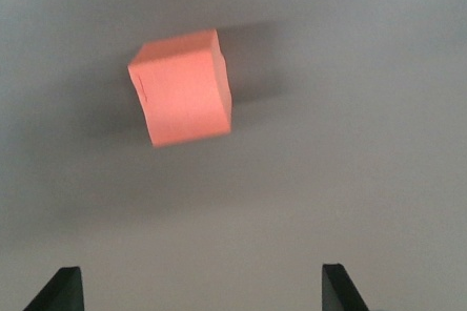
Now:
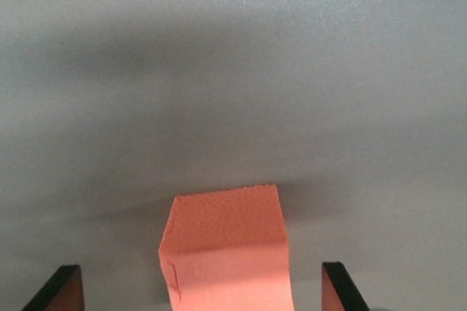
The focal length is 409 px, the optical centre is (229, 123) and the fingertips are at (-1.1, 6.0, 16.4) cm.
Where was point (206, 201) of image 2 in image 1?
[165, 43]
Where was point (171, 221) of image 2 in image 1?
[139, 53]
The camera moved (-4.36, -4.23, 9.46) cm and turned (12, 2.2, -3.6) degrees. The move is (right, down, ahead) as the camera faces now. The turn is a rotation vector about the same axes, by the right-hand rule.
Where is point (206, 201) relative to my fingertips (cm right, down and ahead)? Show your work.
Same point in image 1: (165, 43)
Lens distortion: small
Without the rotation = (165, 43) rotated by (-12, -2.2, 3.6) degrees = (153, 125)
Parallax in y = 125 - 201 = -76 px
Pixels from centre = 125 - 123 = 2 px
Depth = (focal length * move down - pixels from centre * move ahead) / parallax = (409 * (-4.23) - 2 * 9.46) / (-76) = (-1730.07 - 18.92) / (-76) = -1748.99 / (-76) = 23.0 cm
Right of the camera = (x - centre x) * depth / focal length = (206 - 229) * 23.0 / 409 = -1.3 cm
Down from the camera = (y - centre y) * depth / focal length = (201 - 123) * 23.0 / 409 = 4.4 cm
From the fingertips = (right, down, depth) - fingertips = (-1.3, 4.4, 23.0) - (-1.1, 6.0, 16.4) = (-0.2, -1.6, 6.6) cm
Would closing now pinch that exact spot? no
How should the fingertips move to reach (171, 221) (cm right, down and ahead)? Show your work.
Same point in image 1: (139, 53)
Lens distortion: small
Without the rotation = (139, 53) rotated by (-12, -2.2, 3.6) degrees = (126, 133)
Parallax in y = 133 - 221 = -88 px
Pixels from centre = 133 - 123 = 10 px
Depth = (focal length * move down - pixels from centre * move ahead) / parallax = (409 * (-4.23) - 10 * 9.46) / (-88) = (-1730.07 - 94.6) / (-88) = -1824.67 / (-88) = 20.7 cm
Right of the camera = (x - centre x) * depth / focal length = (171 - 229) * 20.7 / 409 = -2.9 cm
Down from the camera = (y - centre y) * depth / focal length = (221 - 123) * 20.7 / 409 = 5.0 cm
From the fingertips = (right, down, depth) - fingertips = (-2.9, 5.0, 20.7) - (-1.1, 6.0, 16.4) = (-1.8, -1.0, 4.3) cm
Would closing now pinch that exact spot? no
